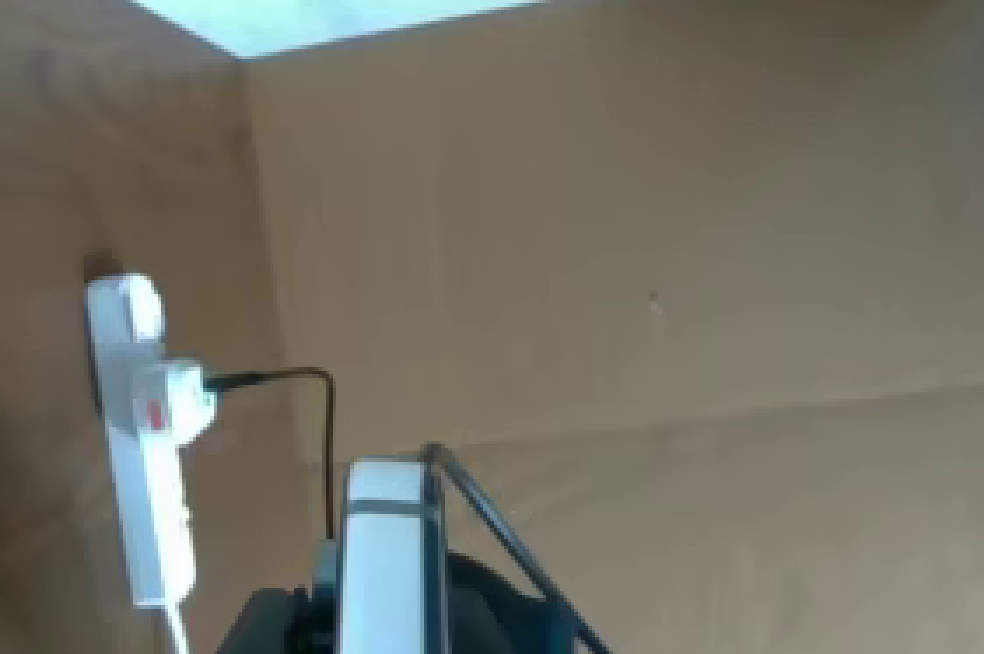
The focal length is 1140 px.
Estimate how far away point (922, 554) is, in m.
0.998
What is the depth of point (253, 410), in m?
1.010
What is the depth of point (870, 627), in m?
1.007
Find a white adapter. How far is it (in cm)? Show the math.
Pixel: (159, 403)
Edge pixels: (139, 276), (186, 591)
Size in pixels = √((186 − 139)² + (591 − 276)²) = 318 px
Real size ≈ 20.3 cm
Distance = focal length × real size ÷ size in pixels = 1140 × 20.3 ÷ 318 = 72.8 cm
